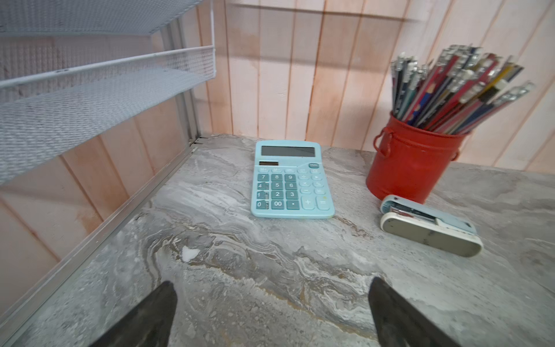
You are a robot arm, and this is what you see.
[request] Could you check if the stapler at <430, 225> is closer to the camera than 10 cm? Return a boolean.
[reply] false
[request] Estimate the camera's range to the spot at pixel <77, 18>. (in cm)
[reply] 21.3
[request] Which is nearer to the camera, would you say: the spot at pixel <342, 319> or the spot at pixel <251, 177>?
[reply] spot at pixel <342, 319>
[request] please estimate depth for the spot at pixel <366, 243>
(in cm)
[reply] 24.1
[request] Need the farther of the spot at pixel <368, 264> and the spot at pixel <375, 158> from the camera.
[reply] spot at pixel <375, 158>
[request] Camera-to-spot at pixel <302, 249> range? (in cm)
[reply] 23.2
